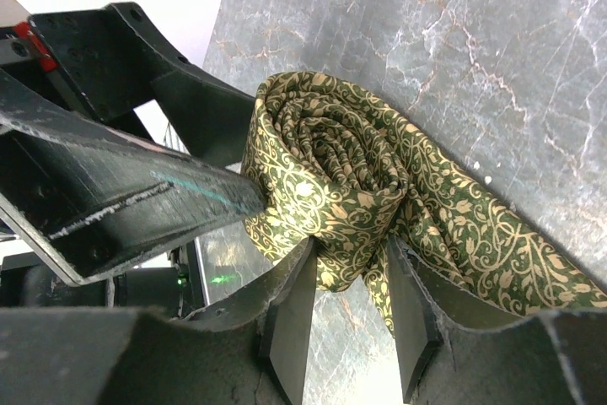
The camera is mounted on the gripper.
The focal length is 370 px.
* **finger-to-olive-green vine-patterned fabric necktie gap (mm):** 27
